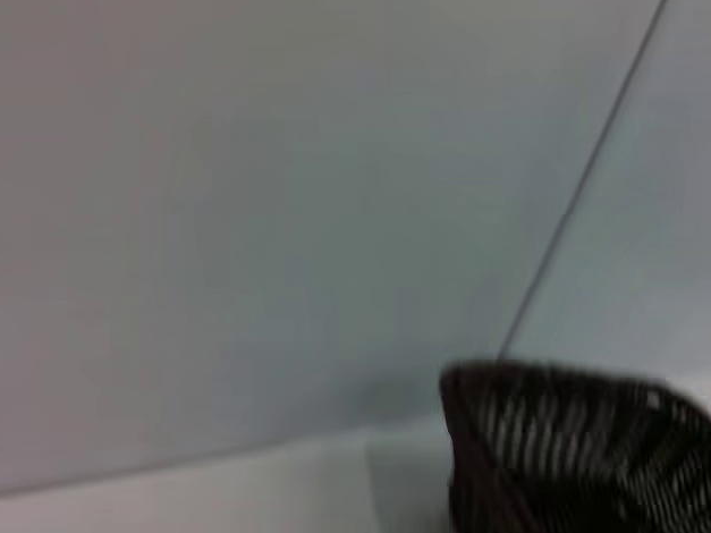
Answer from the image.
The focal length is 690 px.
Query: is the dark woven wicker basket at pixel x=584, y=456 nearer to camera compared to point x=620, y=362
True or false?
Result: true
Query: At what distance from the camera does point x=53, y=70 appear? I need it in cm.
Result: About 29.8 cm from the camera.
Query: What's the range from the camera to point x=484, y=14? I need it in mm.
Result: Estimated at 377 mm.
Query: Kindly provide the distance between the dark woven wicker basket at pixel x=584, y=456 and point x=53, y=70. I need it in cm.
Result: 41.1 cm or so.
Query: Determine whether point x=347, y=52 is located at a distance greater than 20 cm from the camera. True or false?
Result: true
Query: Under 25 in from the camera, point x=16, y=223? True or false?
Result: true
